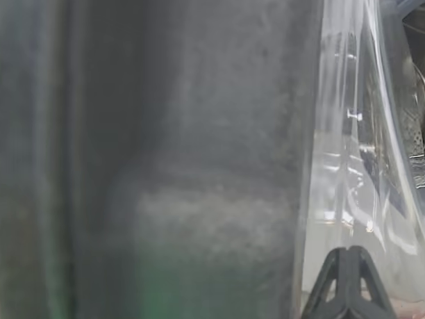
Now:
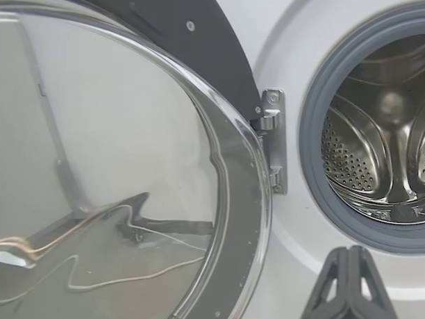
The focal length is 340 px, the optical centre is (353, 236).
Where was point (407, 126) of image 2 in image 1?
out of view
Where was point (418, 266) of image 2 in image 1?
out of view
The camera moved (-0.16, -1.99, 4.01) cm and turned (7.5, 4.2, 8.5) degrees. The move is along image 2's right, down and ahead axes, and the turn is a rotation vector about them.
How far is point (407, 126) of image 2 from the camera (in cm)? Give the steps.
Match in image 1: out of view, so can't triangulate
Depth by eye ≈ 83.4 cm
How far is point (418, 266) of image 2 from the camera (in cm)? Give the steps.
Match in image 1: out of view, so can't triangulate
Depth by eye ≈ 56.1 cm
